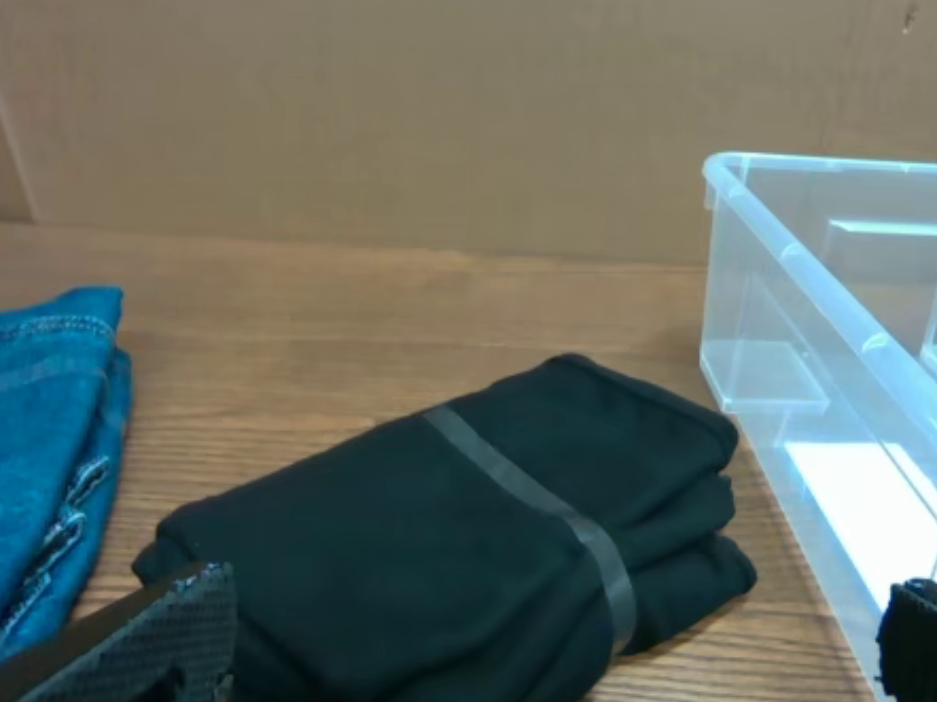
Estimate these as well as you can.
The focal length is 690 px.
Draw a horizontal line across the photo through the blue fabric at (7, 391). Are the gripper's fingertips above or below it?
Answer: Below.
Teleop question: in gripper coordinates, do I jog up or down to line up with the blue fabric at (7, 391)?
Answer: Down.
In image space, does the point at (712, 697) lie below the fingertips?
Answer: Yes.
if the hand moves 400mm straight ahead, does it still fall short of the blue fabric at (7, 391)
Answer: No.
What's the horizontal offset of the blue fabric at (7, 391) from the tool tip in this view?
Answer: 26.2cm to the left.
